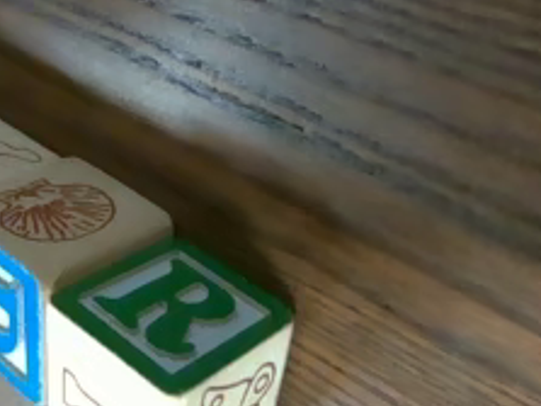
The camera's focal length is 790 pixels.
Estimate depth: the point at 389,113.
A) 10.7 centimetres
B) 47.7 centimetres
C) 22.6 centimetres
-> A) 10.7 centimetres
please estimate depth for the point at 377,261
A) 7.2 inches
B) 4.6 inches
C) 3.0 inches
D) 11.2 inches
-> B) 4.6 inches
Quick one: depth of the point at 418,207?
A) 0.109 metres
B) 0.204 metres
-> A) 0.109 metres
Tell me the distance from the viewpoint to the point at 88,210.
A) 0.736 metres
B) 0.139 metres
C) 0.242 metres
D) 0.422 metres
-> B) 0.139 metres
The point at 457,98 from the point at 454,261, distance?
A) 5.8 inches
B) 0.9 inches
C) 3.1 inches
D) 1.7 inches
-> B) 0.9 inches
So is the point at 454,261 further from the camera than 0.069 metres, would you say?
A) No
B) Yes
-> B) Yes
